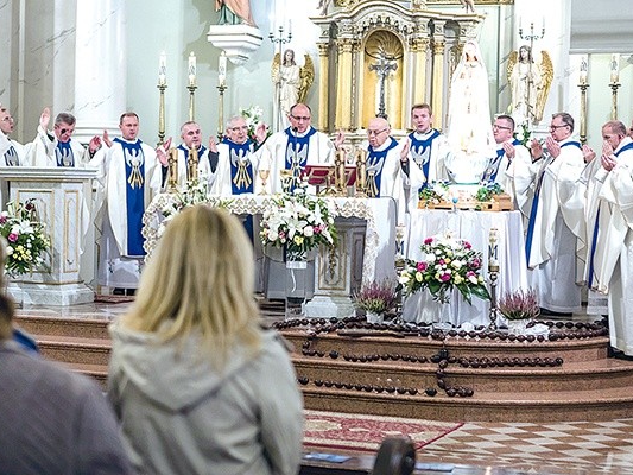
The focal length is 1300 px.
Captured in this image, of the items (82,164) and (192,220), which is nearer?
(192,220)

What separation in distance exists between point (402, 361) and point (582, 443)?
1564mm

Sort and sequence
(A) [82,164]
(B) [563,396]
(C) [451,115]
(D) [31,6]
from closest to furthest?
(B) [563,396], (C) [451,115], (A) [82,164], (D) [31,6]

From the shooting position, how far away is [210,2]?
15113 millimetres

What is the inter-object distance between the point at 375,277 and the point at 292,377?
724 centimetres

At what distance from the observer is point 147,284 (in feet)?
8.83

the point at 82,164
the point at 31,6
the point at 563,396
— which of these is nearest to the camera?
the point at 563,396

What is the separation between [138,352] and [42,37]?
40.6 ft

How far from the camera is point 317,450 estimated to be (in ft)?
14.7

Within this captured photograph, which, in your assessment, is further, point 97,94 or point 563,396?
point 97,94

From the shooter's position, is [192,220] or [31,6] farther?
[31,6]

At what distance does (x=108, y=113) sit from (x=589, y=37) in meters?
5.98

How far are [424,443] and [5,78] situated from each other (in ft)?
28.3

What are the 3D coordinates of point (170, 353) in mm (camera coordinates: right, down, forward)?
(-300, 238, 2663)

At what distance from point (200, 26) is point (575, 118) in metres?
4.46

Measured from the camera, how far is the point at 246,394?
2.68 meters

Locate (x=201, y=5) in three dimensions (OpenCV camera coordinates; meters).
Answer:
(-1.35, -2.72, 15.18)

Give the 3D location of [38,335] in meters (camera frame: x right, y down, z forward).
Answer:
(-2.11, 0.74, 9.83)

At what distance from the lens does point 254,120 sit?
1282cm

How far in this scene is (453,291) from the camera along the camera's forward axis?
9442 millimetres

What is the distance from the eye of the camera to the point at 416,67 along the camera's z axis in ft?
42.9

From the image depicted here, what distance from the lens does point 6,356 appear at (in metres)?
2.42

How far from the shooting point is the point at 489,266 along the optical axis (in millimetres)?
9137
